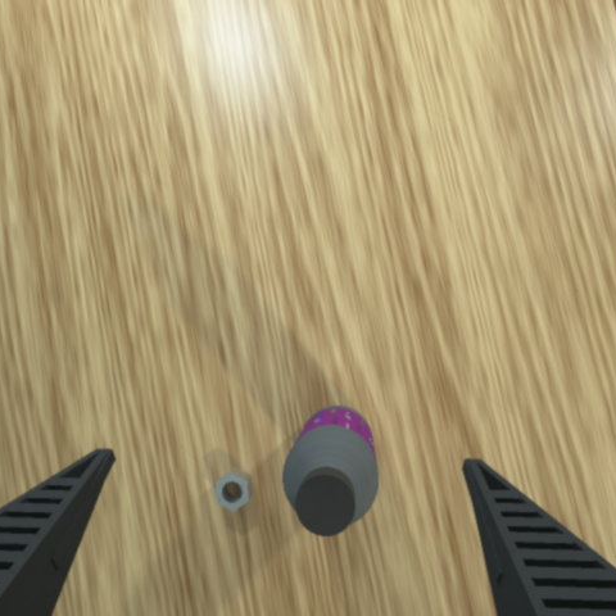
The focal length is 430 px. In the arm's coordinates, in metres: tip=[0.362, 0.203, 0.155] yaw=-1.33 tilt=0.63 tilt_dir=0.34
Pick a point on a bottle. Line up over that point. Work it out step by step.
Bottle: pixel (331, 471)
Where the gripper would land if it went straight down: (333, 380)
Error right in the image ≈ 0.007 m
Error up in the image ≈ -0.034 m
Image right, in the arm's axes = (cos(yaw), sin(yaw)) = (cos(-1.33), sin(-1.33)) = (0.238, -0.971)
Image up, in the arm's axes = (-sin(yaw), cos(yaw)) = (0.971, 0.238)
Move = error right × image right + error up × image up = 0.007 × (0.238, -0.971) + (-0.034) × (0.971, 0.238) = (-0.031, -0.015) m
Goal = tip + move = (0.362, 0.203) + (-0.031, -0.015) = (0.331, 0.188) m
Distance to move = √((-0.031)² + (-0.015)²) = 0.034 m
Lined up to begin with (within 0.02 m)? 0.034 ≥ 0.02, so no
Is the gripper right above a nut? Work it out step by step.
Nut: pixel (227, 497)
Where the gripper would land if it went straight down: (333, 380)
Error right in the image ≈ -0.082 m
Error up in the image ≈ -0.095 m
Image right, in the arm's axes = (cos(yaw), sin(yaw)) = (cos(-1.33), sin(-1.33)) = (0.238, -0.971)
Image up, in the arm's axes = (-sin(yaw), cos(yaw)) = (0.971, 0.238)
Move = error right × image right + error up × image up = -0.082 × (0.238, -0.971) + (-0.095) × (0.971, 0.238) = (-0.112, 0.057) m
Goal = tip + move = (0.362, 0.203) + (-0.112, 0.057) = (0.250, 0.260) m
Distance to move = √((-0.112)² + 0.057²) = 0.126 m
Lined up (within 0.02 m)? 0.126 ≥ 0.02, so no
